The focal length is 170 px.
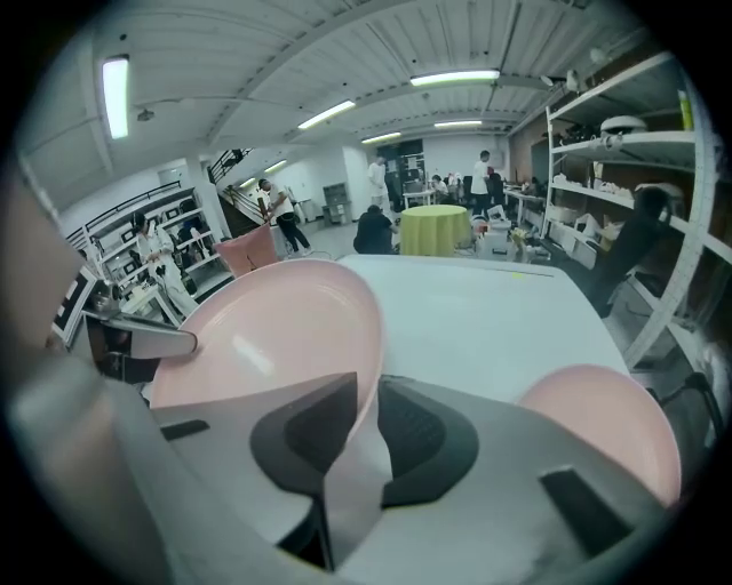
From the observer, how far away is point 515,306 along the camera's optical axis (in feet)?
0.775

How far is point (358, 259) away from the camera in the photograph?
0.505 m

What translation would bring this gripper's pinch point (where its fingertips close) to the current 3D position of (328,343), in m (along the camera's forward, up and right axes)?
(0.037, 0.006, -0.025)

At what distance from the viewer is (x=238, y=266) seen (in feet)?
5.537

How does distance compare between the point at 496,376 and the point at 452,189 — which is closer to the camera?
the point at 496,376

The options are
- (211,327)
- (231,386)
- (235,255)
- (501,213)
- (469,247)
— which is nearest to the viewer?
(231,386)

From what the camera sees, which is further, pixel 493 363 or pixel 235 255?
pixel 235 255

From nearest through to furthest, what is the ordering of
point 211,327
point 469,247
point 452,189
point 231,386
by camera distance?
point 231,386 < point 211,327 < point 469,247 < point 452,189

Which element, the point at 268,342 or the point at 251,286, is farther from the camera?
the point at 251,286

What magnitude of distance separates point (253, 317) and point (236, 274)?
7.051ft

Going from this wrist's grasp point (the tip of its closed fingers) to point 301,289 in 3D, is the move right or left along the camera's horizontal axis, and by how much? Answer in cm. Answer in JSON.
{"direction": "left", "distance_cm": 6.4}

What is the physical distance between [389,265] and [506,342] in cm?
30.8

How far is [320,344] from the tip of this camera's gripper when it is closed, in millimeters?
50

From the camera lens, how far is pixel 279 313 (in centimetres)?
17.0

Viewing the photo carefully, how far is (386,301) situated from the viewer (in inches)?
12.49

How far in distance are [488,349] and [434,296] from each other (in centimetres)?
13.5

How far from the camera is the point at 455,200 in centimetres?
430.6

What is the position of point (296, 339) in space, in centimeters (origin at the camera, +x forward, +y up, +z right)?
(15.1, -4.8, -6.5)

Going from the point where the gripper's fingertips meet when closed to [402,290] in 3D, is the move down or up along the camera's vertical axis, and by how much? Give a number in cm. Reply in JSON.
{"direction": "up", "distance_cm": 4.9}

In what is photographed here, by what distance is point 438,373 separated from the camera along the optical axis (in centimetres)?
18.2

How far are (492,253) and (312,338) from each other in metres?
2.155

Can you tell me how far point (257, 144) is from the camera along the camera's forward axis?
2.988m

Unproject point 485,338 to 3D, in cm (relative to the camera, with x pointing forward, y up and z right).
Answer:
(20.5, -6.9, 16.4)

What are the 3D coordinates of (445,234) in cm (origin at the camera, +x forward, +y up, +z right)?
(131.1, 44.4, 65.3)

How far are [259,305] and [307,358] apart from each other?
8.8 centimetres

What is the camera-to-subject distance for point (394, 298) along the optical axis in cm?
32.0

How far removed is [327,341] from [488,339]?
211 mm
